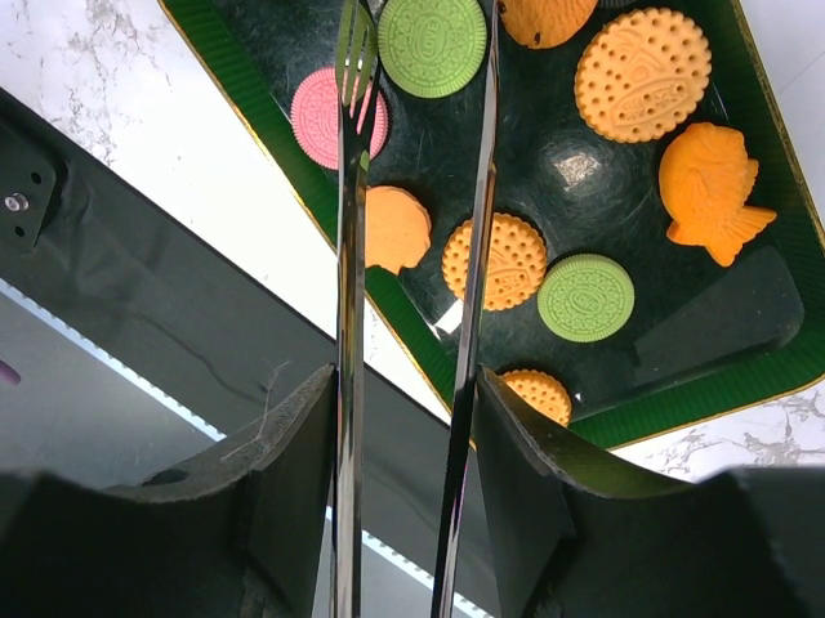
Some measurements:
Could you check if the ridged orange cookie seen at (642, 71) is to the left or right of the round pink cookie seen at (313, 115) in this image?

right

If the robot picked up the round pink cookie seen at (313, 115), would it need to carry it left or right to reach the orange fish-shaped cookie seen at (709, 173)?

right

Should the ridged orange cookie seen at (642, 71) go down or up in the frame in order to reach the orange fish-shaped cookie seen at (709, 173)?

down

